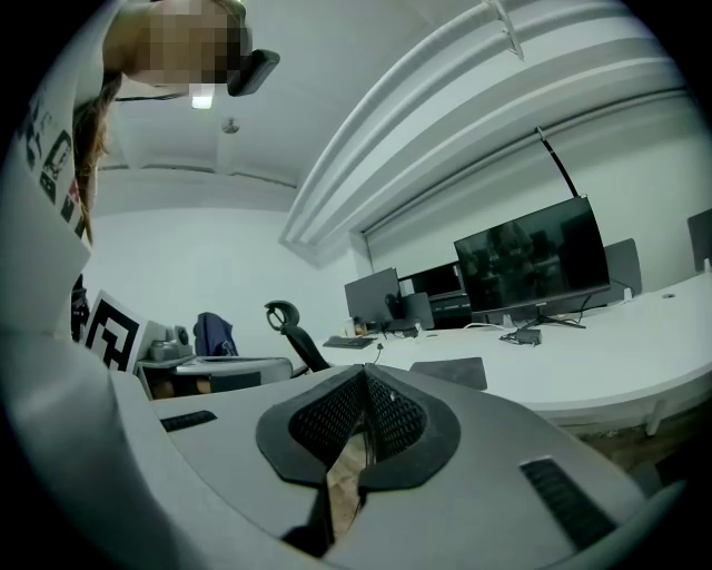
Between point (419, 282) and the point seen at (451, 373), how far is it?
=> 1.04 metres
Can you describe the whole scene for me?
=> A grey gripper with black textured fingers fills the foreground of a fisheye view. Behind it are a curved white desk with several dark monitors and a black office chair, in a room with white walls and pipes overhead. A person with a blurred face leans in at the upper left, near a board with a black and white marker pattern.
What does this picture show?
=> A fisheye view of a white-walled office, with a gripper in the foreground, a long white desk with monitors, and a person at the upper left.
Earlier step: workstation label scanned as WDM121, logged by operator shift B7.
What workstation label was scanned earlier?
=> The workstation label scanned earlier was WDM121.
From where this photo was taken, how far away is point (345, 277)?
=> 1.79 metres
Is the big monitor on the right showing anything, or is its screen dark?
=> Its screen is dark.
